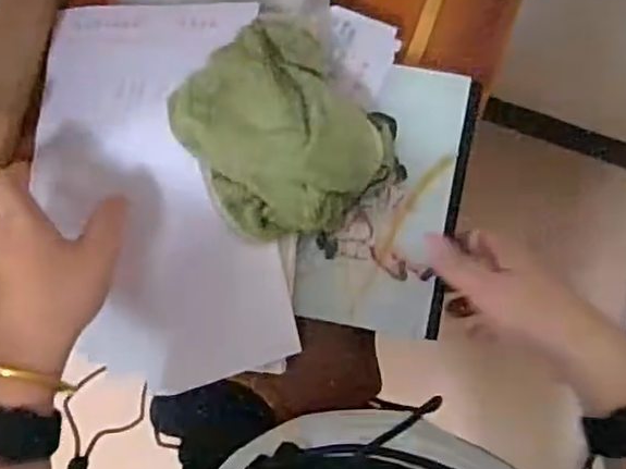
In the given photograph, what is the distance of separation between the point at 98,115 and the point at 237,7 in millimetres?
133

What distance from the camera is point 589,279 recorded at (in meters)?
1.032

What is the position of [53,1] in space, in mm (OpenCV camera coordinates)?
(-199, -179, 538)

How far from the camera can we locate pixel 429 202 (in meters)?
0.500

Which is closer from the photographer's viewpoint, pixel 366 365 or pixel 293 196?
pixel 293 196

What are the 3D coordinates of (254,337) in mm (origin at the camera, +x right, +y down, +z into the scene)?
(-41, 72, 485)

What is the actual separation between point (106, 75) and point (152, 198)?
103 mm

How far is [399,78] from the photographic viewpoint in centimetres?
50.9

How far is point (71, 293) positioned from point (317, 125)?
0.186 meters

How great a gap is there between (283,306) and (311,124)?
0.126m

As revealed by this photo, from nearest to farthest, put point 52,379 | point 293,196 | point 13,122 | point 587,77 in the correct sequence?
point 52,379 → point 293,196 → point 13,122 → point 587,77

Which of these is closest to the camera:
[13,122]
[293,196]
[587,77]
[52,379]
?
[52,379]

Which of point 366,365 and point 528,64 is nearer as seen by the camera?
point 366,365

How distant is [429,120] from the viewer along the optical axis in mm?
506

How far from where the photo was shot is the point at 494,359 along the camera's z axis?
46.2 centimetres

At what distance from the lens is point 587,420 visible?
0.415 metres

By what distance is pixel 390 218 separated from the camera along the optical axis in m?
0.503

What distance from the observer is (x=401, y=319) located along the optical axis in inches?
19.61

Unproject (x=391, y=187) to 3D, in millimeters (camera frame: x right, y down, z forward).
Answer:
(57, -34, 504)

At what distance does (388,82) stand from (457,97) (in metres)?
0.052

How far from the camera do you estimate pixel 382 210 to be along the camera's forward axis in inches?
19.81

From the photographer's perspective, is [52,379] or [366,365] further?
[366,365]

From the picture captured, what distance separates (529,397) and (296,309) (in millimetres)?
170
